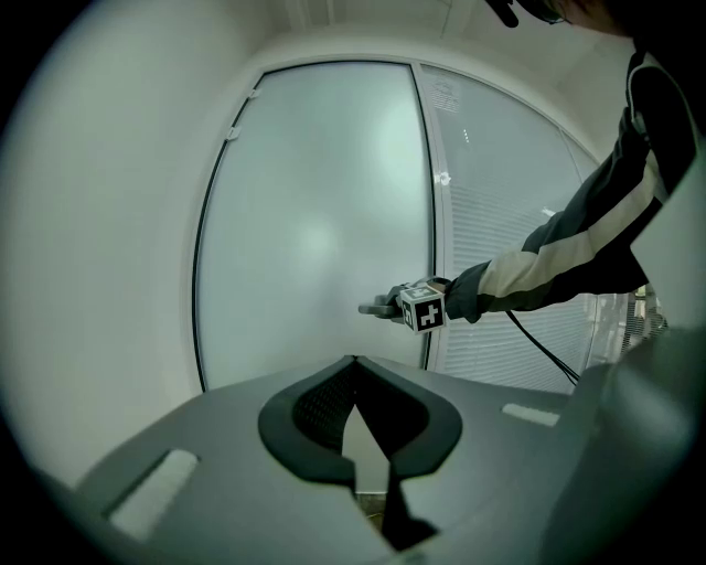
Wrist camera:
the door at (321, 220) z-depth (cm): 49
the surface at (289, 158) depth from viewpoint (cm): 51
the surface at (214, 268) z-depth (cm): 51
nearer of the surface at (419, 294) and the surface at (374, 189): surface at (419, 294)
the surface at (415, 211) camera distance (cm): 48
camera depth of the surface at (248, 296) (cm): 50
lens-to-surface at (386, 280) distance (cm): 48
